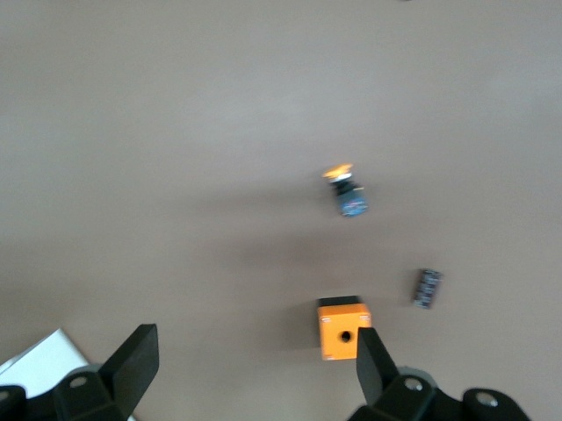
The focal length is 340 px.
Question: Does point 124,112 lie beyond 1 meter of the camera?
A: Yes B: No
Answer: B: No

Question: How far off is point 350,34 from whoever took this picture?
A: 0.103 meters B: 1.093 meters C: 0.497 meters D: 0.226 meters
Answer: C: 0.497 meters

Question: how far away is the cube located at 343,326 from the camera in this shot
A: 0.283 meters B: 0.517 meters
Answer: B: 0.517 meters

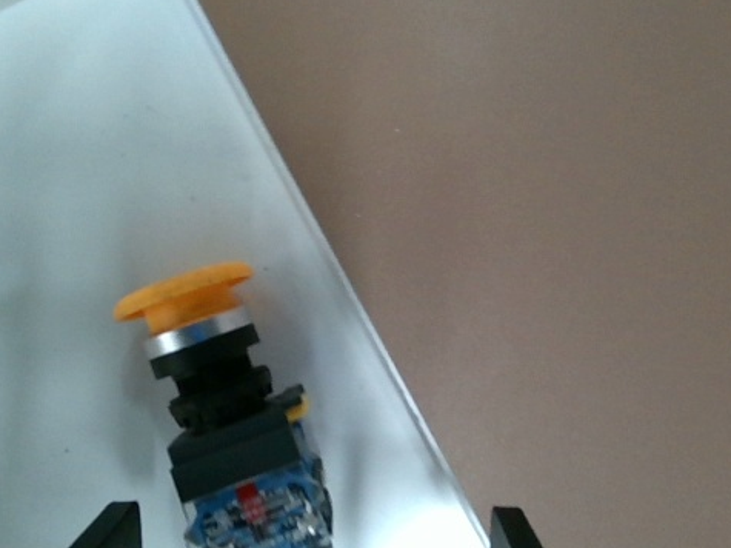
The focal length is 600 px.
Question: Does the button located at 220,425 lie beyond 0.3 meters of the camera?
A: Yes B: No
Answer: B: No

Question: How far off is point 290,470 from whoever took this picture?
A: 0.147 meters B: 0.080 meters
Answer: A: 0.147 meters

Question: how far away is point 96,211 from the camera in this shot
A: 0.292 meters B: 0.181 meters C: 0.471 meters D: 0.761 meters
Answer: B: 0.181 meters

